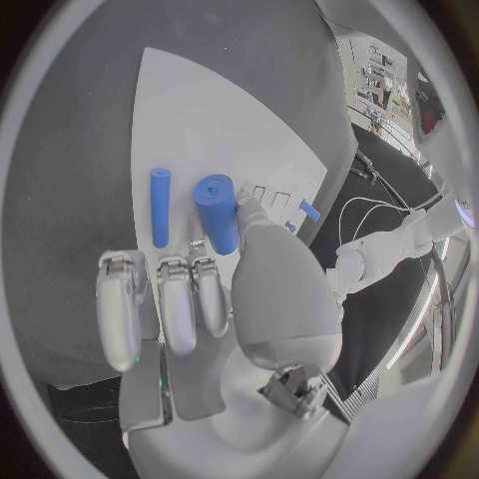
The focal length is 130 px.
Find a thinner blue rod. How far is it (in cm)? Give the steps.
Location: (159, 205)
Edge pixels: (160, 169), (160, 246)
Apparent size = 246 - 169 = 77 px
Real size ≈ 4.9 cm
Depth = focal length * real size / apparent size = 130 * 4.9 / 77 = 8.3 cm
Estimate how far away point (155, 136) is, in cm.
7.0
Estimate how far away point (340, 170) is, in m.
0.388
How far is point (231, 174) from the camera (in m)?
0.125
